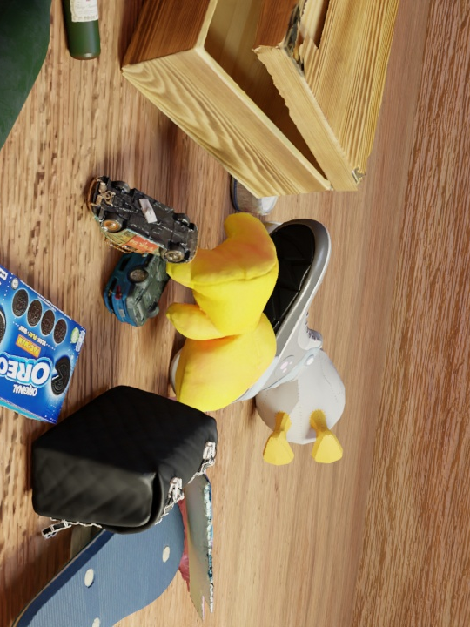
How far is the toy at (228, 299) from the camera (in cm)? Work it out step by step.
Edges: (230, 214), (230, 404)
Real size ≈ 18.9 cm
Size in the image = 404 - 214 = 190 px
Focal length ≈ 800 px
Depth = focal length × real size / size in the image = 800 × 18.9 / 190 = 79.6 cm
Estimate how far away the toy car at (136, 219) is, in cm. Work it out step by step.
Edges: (87, 196), (195, 254)
Real size ≈ 10.8 cm
Size in the image = √((195 - 87)² + (254 - 196)²) = 123 px
Depth = focal length × real size / size in the image = 800 × 10.8 / 123 = 70.2 cm
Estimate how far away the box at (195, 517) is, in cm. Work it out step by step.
Edges: (206, 442), (202, 618)
Real size ≈ 19.4 cm
Size in the image = √((206 - 202)² + (618 - 442)²) = 176 px
Depth = focal length × real size / size in the image = 800 × 19.4 / 176 = 88.2 cm
